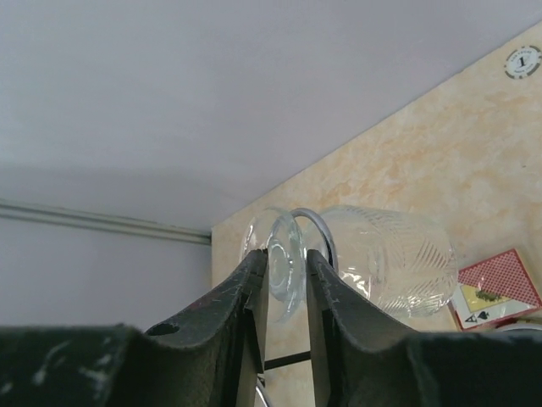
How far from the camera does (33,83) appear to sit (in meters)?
0.480

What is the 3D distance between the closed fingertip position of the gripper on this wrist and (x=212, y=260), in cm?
83.0

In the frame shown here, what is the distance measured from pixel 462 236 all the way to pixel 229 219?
591 millimetres

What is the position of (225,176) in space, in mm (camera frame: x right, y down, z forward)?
(-88, -53, 736)

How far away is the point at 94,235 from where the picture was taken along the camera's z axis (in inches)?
33.63

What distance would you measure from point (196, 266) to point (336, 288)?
915 mm

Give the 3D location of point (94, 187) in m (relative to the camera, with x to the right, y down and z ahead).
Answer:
(-0.345, -0.031, 0.740)

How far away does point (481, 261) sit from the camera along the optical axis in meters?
0.395

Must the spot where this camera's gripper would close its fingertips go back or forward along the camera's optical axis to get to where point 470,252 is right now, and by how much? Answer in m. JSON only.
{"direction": "forward", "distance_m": 0.278}

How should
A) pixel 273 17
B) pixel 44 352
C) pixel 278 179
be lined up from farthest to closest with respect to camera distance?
pixel 278 179 → pixel 273 17 → pixel 44 352

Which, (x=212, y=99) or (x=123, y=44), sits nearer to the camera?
(x=123, y=44)

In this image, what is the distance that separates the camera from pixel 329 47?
0.449m

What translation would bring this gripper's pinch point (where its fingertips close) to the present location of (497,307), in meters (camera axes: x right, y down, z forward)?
(0.236, 0.089, 0.224)

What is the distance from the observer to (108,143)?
610mm

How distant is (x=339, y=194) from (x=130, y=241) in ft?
1.766

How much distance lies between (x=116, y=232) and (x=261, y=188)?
1.209 ft

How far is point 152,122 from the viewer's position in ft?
1.866

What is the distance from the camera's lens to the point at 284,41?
438 mm

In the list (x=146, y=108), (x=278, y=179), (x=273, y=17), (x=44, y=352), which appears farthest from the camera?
(x=278, y=179)

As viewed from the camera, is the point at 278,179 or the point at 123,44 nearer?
the point at 123,44

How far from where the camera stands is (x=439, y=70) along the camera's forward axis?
488 mm

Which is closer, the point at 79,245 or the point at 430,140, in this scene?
the point at 430,140

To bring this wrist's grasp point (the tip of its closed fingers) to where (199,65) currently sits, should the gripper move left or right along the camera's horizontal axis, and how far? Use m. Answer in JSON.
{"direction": "left", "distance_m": 0.095}

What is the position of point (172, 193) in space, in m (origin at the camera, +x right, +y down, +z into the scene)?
(-0.207, -0.020, 0.789)

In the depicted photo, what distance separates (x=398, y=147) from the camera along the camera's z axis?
1.788ft

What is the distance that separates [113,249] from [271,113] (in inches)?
21.04

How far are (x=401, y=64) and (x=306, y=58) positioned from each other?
130 millimetres
